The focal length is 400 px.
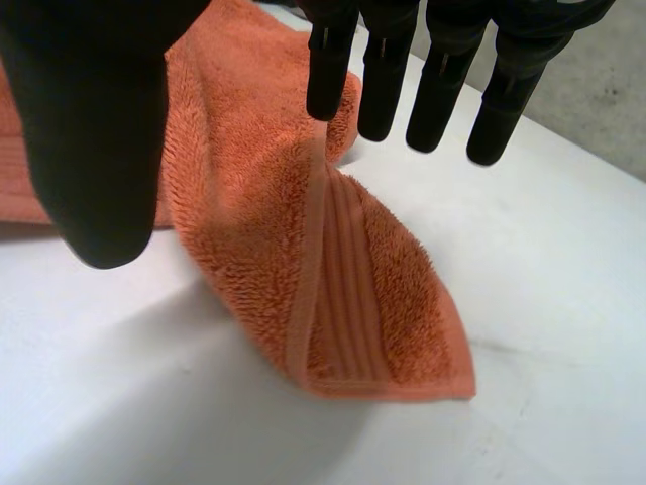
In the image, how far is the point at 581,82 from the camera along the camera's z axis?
21.34 inches

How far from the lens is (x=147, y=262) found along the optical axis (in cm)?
19.9

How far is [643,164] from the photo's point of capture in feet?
1.76

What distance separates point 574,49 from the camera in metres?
0.53

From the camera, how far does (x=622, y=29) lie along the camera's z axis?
497mm

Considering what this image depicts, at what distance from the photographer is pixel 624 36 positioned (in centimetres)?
49.9

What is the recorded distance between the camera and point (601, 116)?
0.54 meters

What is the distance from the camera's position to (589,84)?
0.54 meters

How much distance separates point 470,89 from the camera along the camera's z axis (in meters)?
0.59
